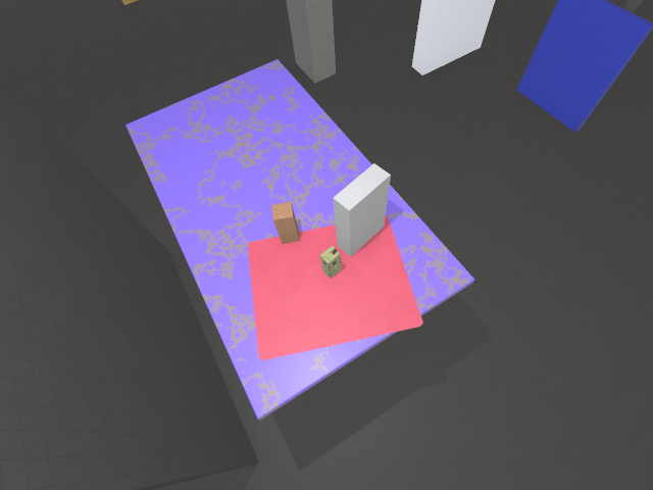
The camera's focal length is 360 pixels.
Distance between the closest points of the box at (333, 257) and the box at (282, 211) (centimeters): 11
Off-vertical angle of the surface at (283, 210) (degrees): 90
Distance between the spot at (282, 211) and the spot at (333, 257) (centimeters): 17
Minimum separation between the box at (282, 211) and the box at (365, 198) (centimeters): 10
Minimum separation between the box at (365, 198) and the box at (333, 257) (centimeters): 4
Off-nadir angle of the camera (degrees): 29
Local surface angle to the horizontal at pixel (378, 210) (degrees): 90
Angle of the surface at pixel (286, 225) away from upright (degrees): 0
